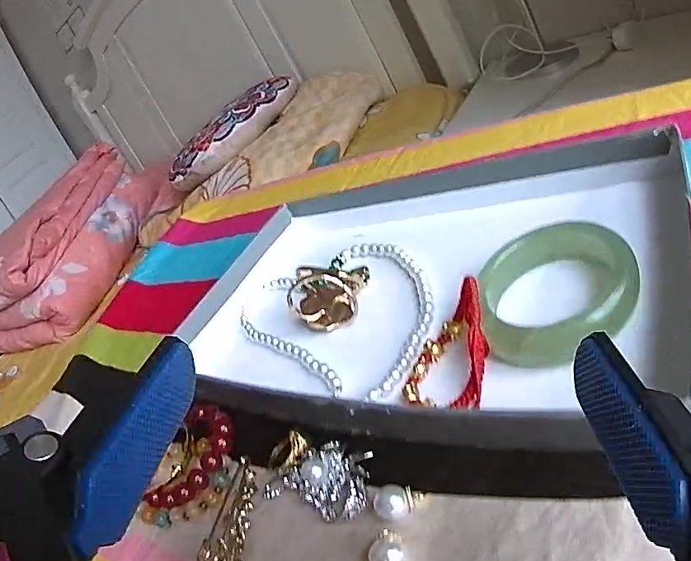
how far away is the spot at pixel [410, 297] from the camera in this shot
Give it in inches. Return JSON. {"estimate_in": 11.0}
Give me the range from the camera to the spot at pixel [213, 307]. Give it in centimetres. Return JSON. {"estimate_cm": 34.4}
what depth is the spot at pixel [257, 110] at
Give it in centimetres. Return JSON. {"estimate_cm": 103.8}
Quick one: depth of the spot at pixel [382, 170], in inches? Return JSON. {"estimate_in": 17.4}
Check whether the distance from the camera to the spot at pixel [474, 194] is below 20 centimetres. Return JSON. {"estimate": false}
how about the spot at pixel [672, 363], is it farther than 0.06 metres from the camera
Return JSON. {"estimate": true}
